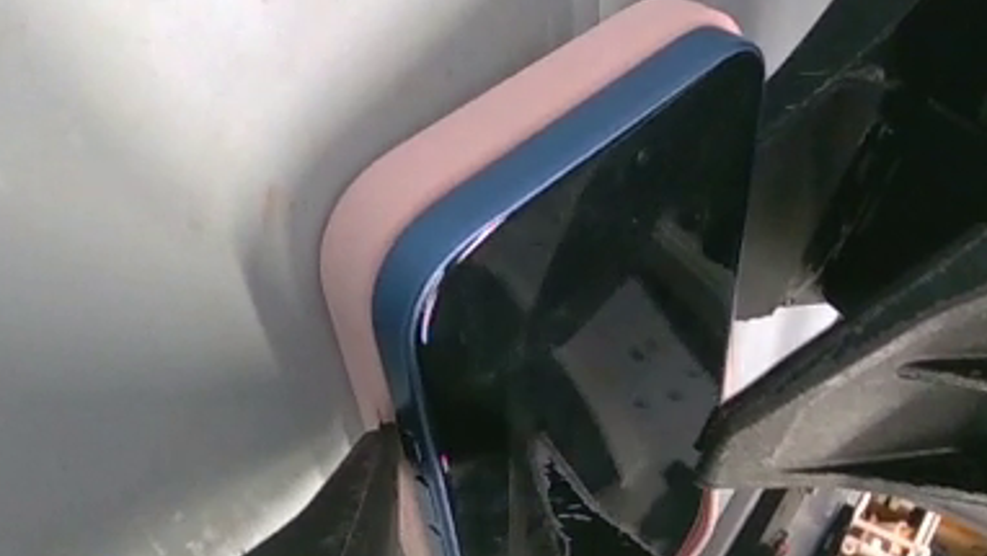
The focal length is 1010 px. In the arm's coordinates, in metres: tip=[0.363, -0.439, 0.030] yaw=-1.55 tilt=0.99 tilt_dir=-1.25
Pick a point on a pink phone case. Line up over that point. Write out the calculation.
Pink phone case: at (399, 184)
Going straight down, the gripper lands at: (451, 453)
Offset right in the picture ~ 0.000 m
Offset up in the picture ~ 0.042 m
Picture right, in the arm's axes = (cos(yaw), sin(yaw)) = (cos(-1.55), sin(-1.55)) = (0.021, -1.000)
Picture up, in the arm's axes = (-sin(yaw), cos(yaw)) = (1.000, 0.021)
Move = offset right * picture right + offset up * picture up = 0.000 * (0.021, -1.000) + 0.042 * (1.000, 0.021) = (0.042, 0.001) m
Goal = tip + move = (0.363, -0.439) + (0.042, 0.001) = (0.405, -0.438) m
Length of the move = sqrt(0.042**2 + 0.001**2) = 0.042 m
Already lined up (within 0.02 m)? 0.042 >= 0.02, so no
